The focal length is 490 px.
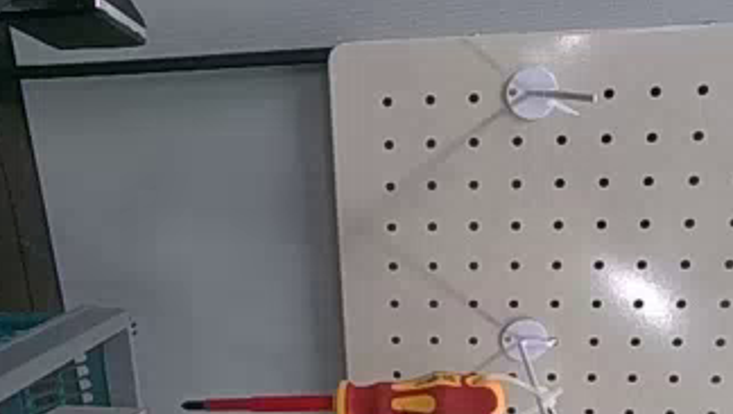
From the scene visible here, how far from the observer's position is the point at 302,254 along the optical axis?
15.53 inches

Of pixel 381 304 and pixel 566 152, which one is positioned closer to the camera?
pixel 566 152

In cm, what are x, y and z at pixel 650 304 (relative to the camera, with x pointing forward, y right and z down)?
(33.3, 19.9, 6.8)

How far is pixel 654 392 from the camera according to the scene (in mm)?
343

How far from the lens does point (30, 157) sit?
409mm

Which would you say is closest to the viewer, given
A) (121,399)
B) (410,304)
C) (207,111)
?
(121,399)

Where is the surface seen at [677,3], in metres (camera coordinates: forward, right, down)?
(0.336, 0.215, -0.141)

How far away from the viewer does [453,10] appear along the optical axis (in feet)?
1.161

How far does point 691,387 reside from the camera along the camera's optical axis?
1.111 ft

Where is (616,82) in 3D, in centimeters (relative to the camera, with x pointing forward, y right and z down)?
(31.0, 15.9, -8.0)

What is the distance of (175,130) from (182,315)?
0.511 ft

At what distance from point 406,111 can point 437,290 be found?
5.06 inches

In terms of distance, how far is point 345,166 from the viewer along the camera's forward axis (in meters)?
0.346

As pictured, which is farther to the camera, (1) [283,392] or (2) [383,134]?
(1) [283,392]

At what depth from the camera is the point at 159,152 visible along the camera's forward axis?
1.299 ft

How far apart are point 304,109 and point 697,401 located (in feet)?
1.183

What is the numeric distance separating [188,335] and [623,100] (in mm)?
381

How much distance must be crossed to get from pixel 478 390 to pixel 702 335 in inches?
7.17

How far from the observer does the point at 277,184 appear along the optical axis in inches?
15.23

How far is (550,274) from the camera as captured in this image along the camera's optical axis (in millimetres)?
339

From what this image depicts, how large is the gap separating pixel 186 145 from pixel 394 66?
0.177 meters

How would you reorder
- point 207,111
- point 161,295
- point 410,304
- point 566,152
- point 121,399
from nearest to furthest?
point 121,399 → point 566,152 → point 410,304 → point 207,111 → point 161,295

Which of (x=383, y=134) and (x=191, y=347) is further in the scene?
(x=191, y=347)
